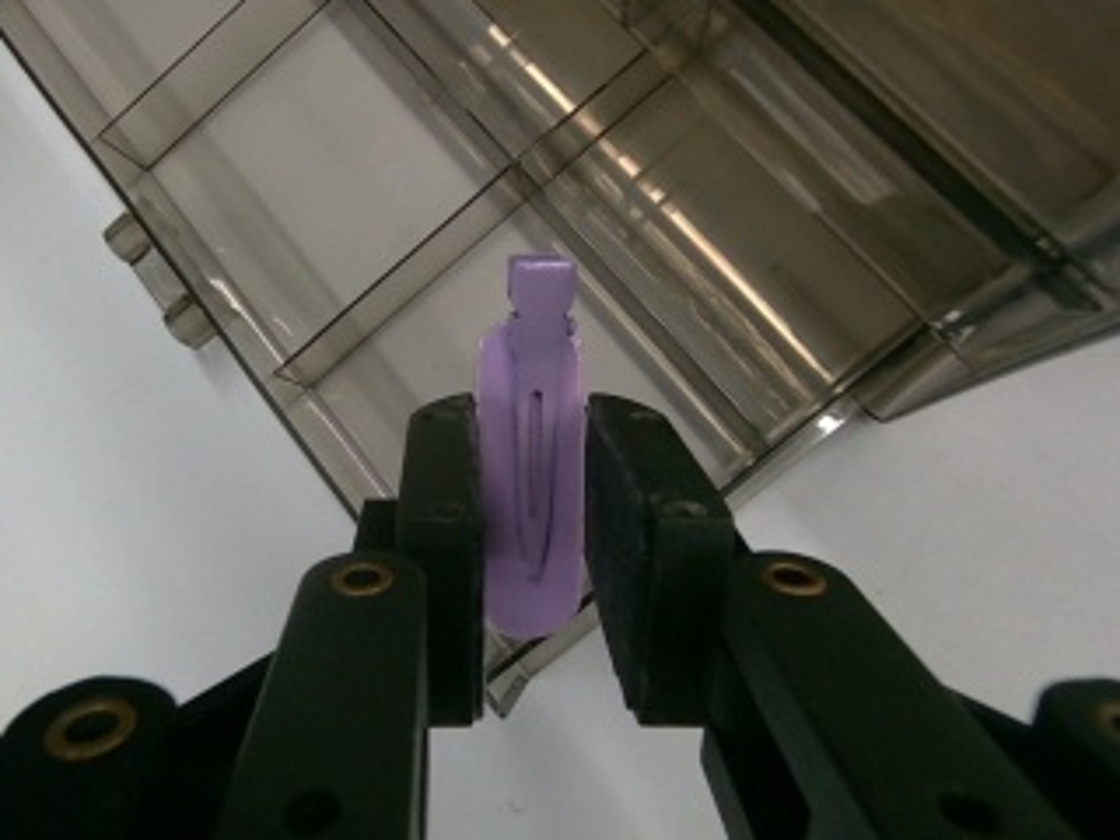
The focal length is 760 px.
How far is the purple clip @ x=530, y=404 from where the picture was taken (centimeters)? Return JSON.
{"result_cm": 9}

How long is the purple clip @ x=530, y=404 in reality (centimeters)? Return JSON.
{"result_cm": 4}

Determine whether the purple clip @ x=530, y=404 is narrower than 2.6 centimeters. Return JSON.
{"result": true}

